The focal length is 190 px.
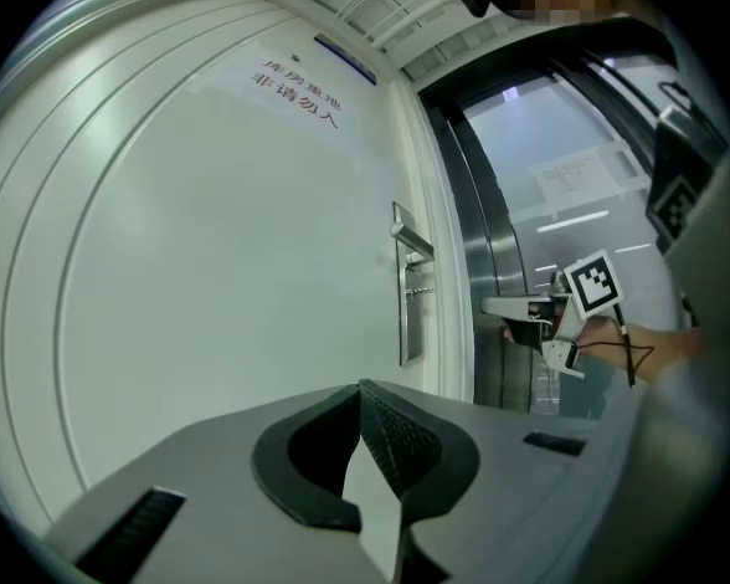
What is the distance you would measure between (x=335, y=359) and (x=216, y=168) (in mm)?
270

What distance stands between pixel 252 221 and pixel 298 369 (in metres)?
0.172

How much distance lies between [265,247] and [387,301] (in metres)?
0.212

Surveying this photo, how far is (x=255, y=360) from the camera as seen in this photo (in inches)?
6.37

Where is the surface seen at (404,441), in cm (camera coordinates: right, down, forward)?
(1.8, 6.6, 6.9)

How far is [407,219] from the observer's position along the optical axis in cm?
40.7

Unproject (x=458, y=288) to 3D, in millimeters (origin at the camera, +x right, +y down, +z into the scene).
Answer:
(232, -8, 437)

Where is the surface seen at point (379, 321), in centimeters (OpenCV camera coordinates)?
(2.3, 4.7, 29.8)

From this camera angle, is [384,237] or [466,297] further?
[466,297]

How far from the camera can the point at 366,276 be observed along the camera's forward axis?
0.293m

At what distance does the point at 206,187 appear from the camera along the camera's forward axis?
14.2 cm

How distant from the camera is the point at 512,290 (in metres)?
0.602

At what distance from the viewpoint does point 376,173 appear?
1.193 feet

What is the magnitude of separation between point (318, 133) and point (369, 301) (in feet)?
1.002

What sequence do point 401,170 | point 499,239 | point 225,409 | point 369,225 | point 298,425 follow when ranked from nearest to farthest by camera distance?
point 298,425 → point 225,409 → point 369,225 → point 401,170 → point 499,239

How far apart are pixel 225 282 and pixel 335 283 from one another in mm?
134

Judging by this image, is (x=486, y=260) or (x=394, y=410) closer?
(x=394, y=410)

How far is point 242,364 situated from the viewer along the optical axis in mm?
152

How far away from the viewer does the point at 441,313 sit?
0.391 m

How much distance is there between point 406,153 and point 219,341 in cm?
65.2

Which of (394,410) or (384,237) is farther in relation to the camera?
(384,237)

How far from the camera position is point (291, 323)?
195mm

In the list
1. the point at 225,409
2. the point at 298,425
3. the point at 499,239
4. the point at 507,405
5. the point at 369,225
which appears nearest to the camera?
the point at 298,425
